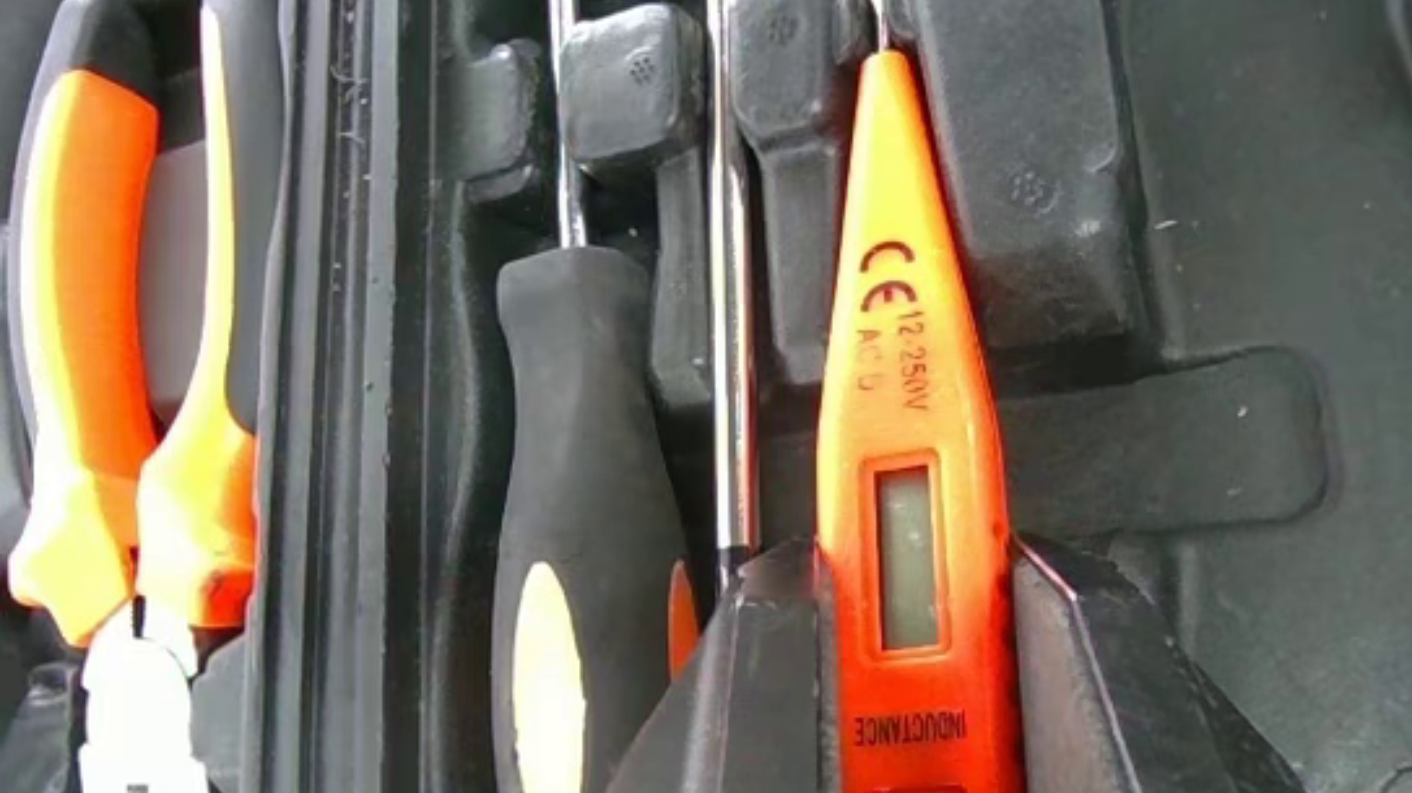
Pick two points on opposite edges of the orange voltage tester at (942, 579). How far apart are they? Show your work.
Real size: about 1.6 cm
Edges: (829, 584), (1008, 577)
Size in pixels = sqrt((1008 - 829)^2 + (584 - 577)^2) = 179 px
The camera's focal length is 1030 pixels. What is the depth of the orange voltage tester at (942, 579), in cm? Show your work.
Depth = focal length * real size / size in pixels = 1030 * 1.6 / 179 = 9.2 cm
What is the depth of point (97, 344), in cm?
14.7
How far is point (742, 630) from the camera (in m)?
0.081
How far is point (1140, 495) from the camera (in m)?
0.112
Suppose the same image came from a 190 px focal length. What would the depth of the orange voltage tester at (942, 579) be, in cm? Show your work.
Depth = focal length * real size / size in pixels = 190 * 1.6 / 179 = 1.7 cm
